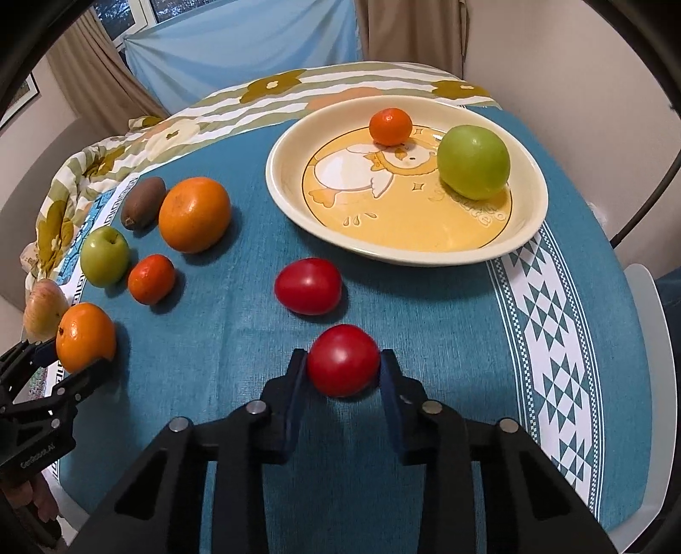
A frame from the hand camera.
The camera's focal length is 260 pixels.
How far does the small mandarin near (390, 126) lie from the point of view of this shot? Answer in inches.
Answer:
6.9 in.
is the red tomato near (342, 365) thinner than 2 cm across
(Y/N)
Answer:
N.
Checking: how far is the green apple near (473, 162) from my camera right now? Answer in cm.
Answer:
13.2 cm.
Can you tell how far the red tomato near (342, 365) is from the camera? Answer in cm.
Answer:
10.3 cm.
